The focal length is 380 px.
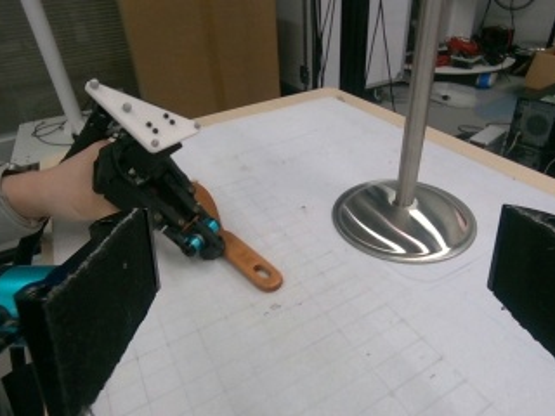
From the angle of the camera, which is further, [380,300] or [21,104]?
[21,104]

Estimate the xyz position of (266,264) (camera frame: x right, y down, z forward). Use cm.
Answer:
(-1.0, 5.1, 34.3)

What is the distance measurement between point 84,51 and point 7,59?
436 mm

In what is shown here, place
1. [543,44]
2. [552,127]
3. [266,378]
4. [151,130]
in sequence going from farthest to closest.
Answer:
[543,44] → [552,127] → [151,130] → [266,378]

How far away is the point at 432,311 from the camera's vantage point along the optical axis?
29.9 centimetres

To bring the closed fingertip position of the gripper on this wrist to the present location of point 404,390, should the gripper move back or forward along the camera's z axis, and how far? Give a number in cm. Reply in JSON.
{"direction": "forward", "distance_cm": 13.5}

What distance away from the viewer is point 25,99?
97.40 inches

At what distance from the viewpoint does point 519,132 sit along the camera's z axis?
5.127ft

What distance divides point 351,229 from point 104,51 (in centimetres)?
267.2

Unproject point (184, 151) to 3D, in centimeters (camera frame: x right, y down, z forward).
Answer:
(-14.1, -8.6, 57.9)

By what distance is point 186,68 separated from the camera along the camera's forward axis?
6.285 ft

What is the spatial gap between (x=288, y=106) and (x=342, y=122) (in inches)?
5.04

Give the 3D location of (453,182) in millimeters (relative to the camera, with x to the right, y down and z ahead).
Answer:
(214, -31, 453)

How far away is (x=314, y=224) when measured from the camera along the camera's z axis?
1.328ft

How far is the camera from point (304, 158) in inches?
20.89

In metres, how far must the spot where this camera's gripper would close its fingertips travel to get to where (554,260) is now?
0.059

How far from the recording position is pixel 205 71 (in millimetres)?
1966

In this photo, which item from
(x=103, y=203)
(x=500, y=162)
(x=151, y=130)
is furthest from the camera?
(x=500, y=162)

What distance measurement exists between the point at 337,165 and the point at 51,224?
36.1cm

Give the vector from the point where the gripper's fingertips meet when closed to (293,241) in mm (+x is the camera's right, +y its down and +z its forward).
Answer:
(7, 28, 269)

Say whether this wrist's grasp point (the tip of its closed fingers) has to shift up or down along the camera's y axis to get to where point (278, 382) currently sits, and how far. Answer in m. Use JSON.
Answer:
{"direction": "down", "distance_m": 0.114}

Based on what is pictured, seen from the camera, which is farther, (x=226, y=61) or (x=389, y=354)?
(x=226, y=61)

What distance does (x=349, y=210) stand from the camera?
41.2cm

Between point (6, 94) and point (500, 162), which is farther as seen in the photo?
point (6, 94)

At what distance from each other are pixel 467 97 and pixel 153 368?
2.925 m

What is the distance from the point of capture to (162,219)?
13.32 inches

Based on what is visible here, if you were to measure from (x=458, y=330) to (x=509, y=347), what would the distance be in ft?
0.111
